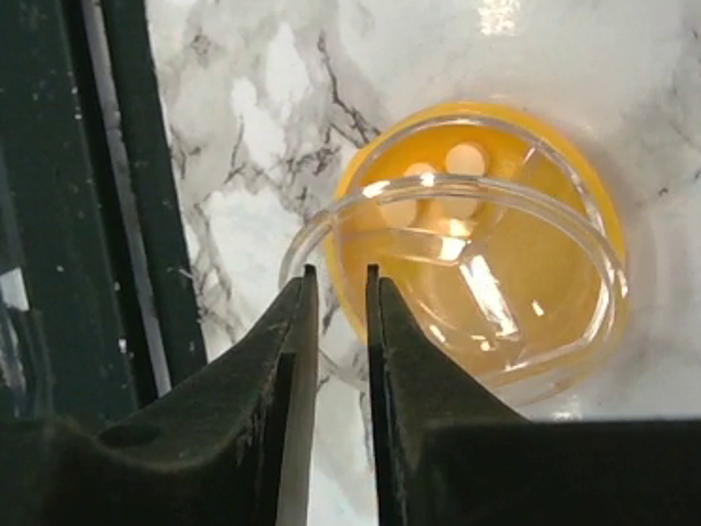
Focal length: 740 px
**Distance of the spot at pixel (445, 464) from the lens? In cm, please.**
The depth is 3.6 centimetres.

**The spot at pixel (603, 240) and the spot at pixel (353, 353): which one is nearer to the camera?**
Closer: the spot at pixel (603, 240)

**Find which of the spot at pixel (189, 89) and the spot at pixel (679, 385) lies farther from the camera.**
The spot at pixel (189, 89).

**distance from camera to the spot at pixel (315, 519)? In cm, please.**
The depth is 24.2 centimetres.

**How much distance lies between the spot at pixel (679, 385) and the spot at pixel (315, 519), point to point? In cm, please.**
Straight line: 12.2 centimetres.

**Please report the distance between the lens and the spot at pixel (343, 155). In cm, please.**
20.6 centimetres.

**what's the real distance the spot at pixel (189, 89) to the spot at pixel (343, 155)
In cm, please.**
I get 5.6 centimetres.

